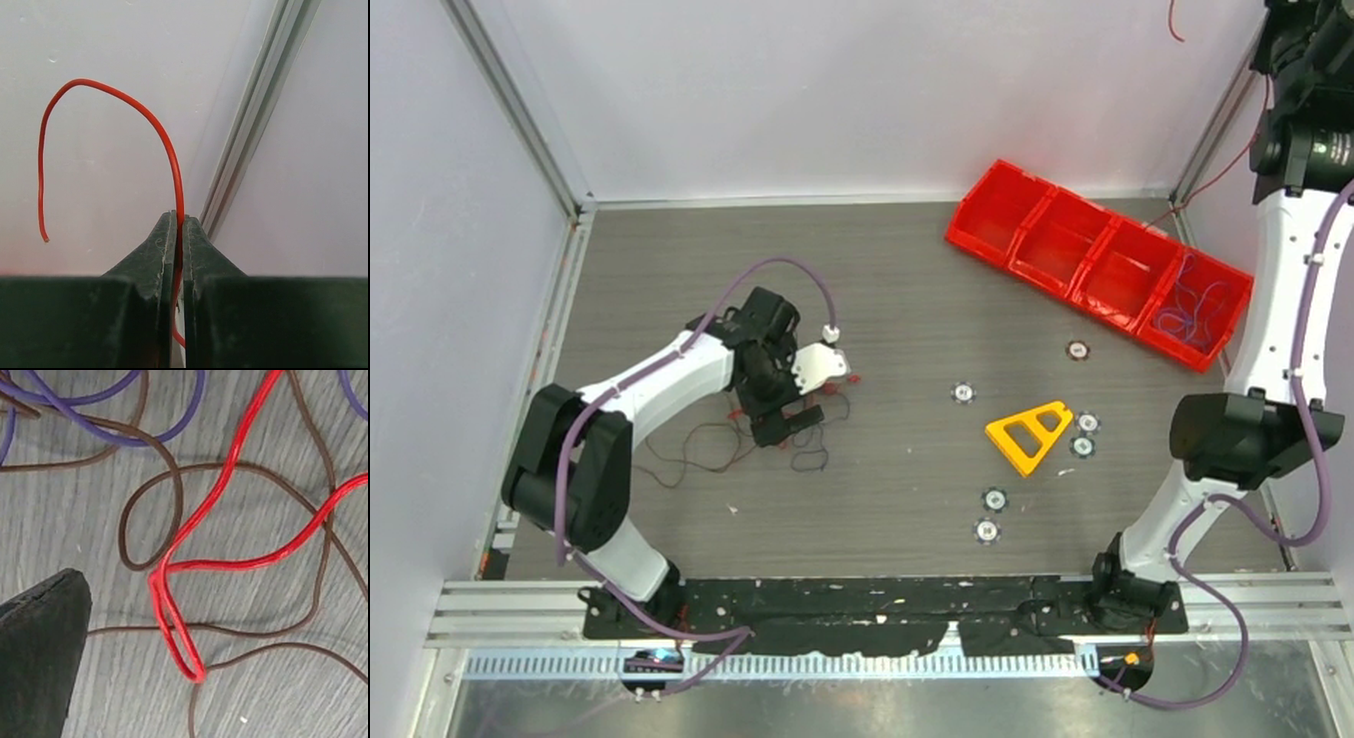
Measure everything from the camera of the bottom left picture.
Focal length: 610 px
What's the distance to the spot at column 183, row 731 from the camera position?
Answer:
about 25.3 centimeters
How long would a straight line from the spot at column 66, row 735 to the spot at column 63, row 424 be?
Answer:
about 14.5 centimeters
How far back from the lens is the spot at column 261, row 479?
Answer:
about 17.4 centimeters
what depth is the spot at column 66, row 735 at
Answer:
about 27.0 centimeters
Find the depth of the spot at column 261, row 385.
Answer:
about 15.4 centimeters
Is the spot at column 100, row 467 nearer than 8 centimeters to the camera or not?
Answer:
no
